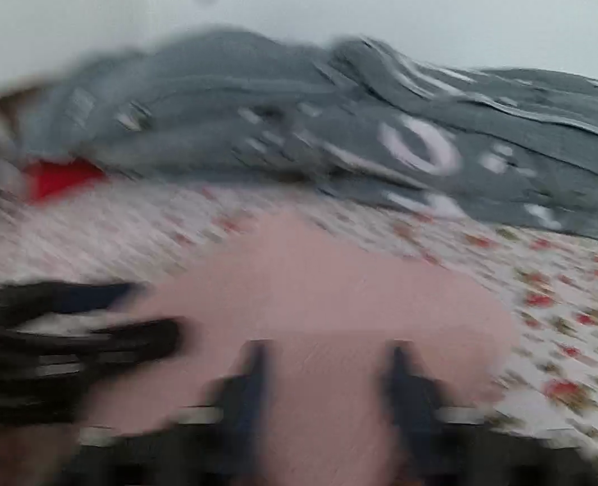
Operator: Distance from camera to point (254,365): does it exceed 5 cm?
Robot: Yes.
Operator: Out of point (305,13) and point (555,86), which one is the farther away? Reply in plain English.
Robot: point (305,13)
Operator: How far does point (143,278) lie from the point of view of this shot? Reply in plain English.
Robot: Around 31.6 cm.
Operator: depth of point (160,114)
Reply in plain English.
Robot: It's roughly 54.9 cm from the lens.
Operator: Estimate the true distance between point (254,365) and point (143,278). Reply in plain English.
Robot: Somewhere around 25.5 cm.
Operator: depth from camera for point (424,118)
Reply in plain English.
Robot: Around 40.5 cm.
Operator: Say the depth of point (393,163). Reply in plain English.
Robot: About 41.2 cm from the camera.
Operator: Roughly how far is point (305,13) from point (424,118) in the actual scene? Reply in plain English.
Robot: Around 53.2 cm, point to point.
